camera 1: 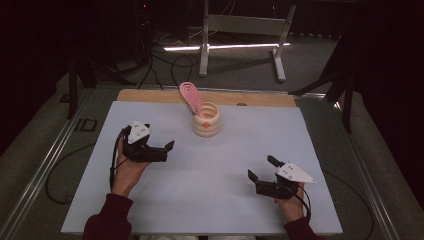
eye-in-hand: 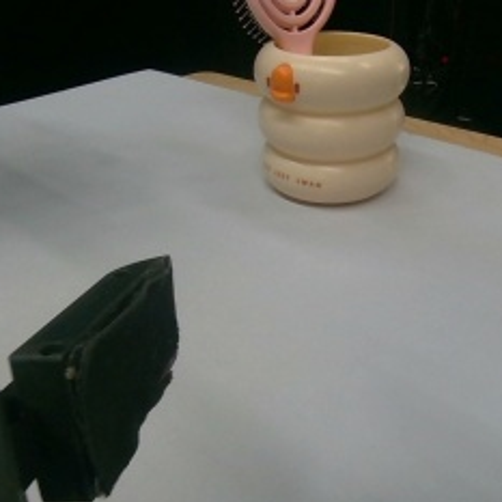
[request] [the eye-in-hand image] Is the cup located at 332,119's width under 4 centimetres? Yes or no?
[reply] no
